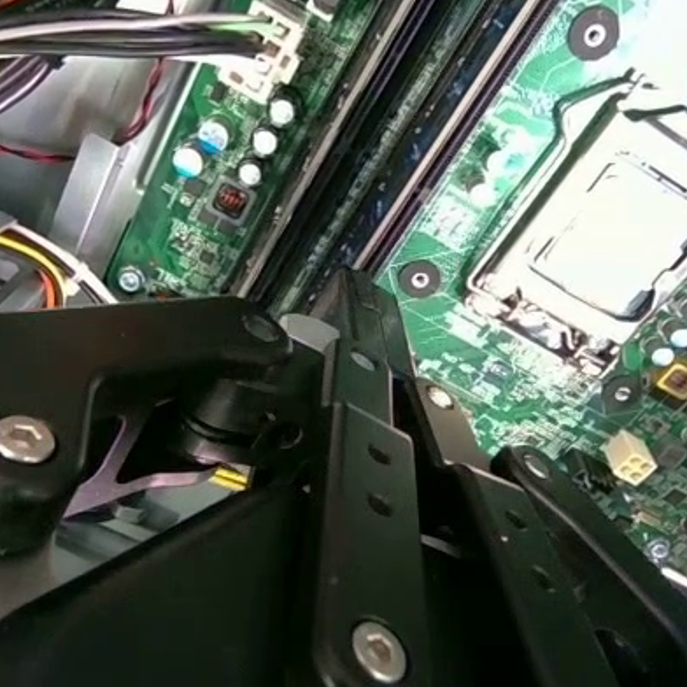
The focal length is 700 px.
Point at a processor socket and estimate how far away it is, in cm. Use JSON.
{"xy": [624, 207], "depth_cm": 18.1}
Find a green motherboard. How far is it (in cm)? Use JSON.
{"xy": [628, 272], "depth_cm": 19.0}
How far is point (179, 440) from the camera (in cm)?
11.1
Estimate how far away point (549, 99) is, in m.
0.174
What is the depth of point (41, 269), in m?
0.187
